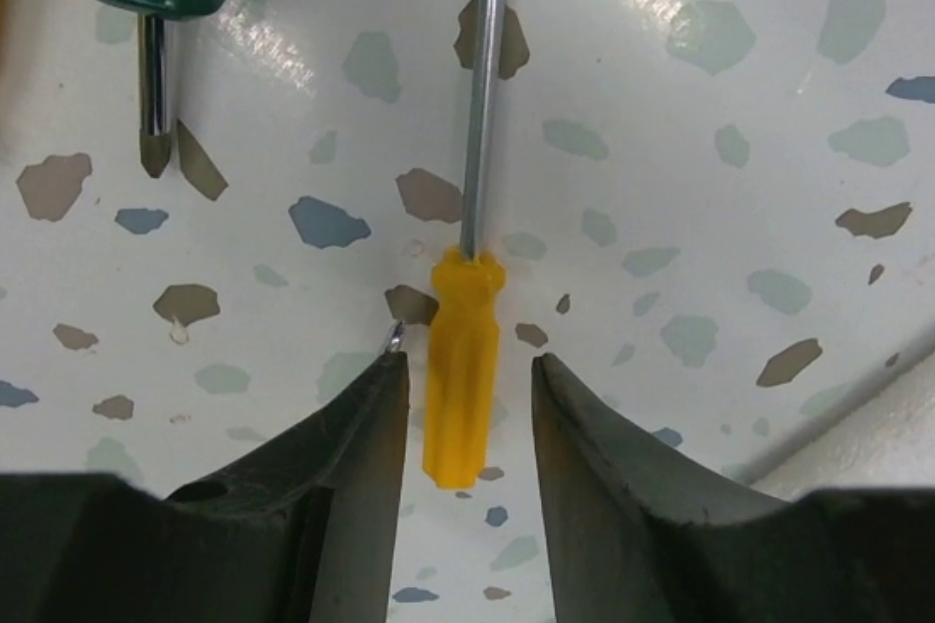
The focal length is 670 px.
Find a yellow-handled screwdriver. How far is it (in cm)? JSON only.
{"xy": [469, 277], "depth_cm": 15.9}
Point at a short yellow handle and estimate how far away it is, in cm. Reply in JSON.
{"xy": [465, 333], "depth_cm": 16.5}
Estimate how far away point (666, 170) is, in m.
0.157
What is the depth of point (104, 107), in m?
0.138
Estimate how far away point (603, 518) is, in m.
0.072
